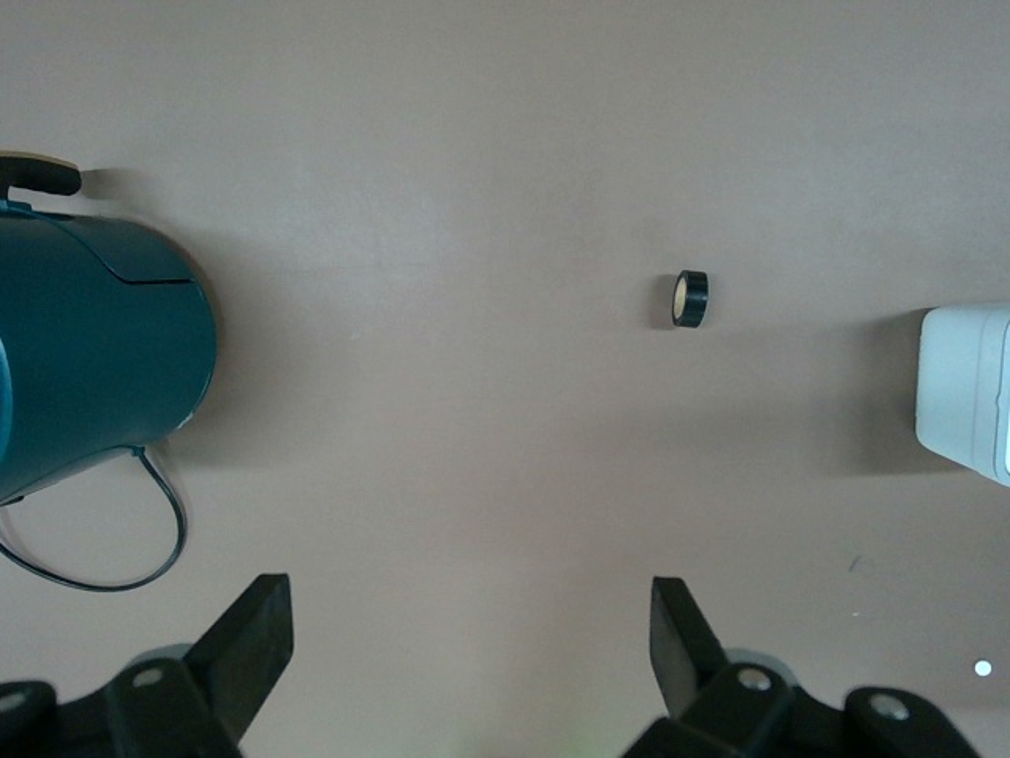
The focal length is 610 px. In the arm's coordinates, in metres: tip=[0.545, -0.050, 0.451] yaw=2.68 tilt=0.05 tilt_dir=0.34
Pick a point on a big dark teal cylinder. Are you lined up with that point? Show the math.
Big dark teal cylinder: at (89, 356)
Where the gripper would land: (517, 390)
Gap right in the picture ≈ -0.302 m
Gap up in the picture ≈ 0.055 m
Picture right, in the arm's axes = (cos(yaw), sin(yaw)) = (cos(2.68), sin(2.68)) = (-0.895, 0.445)
Picture up, in the arm's axes = (-sin(yaw), cos(yaw)) = (-0.445, -0.895)
Move = gap right · picture right + gap up · picture up = -0.302 · (-0.895, 0.445) + 0.055 · (-0.445, -0.895) = (0.246, -0.184) m
Target = tip + move = (0.545, -0.050) + (0.246, -0.184) = (0.791, -0.234) m
Distance to move = √(0.246² + (-0.184)²) = 0.307 m
Lined up (within 0.02 m)? 0.307 ≥ 0.02, so no
